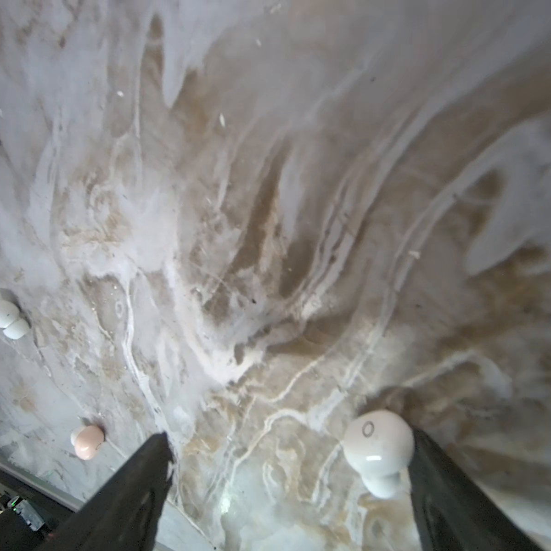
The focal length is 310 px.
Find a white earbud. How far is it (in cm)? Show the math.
Position in the image: (379, 439)
Opposite edges: (356, 470), (411, 430)
Apparent size = sqrt((411 - 356)^2 + (470 - 430)^2) = 68 px
Actual size ≈ 2.0 cm
Distance = focal length * actual size / apparent size = 310 * 2.0 / 68 = 9.1 cm
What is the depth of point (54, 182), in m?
0.132
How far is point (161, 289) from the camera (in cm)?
12.5
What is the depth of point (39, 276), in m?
0.166
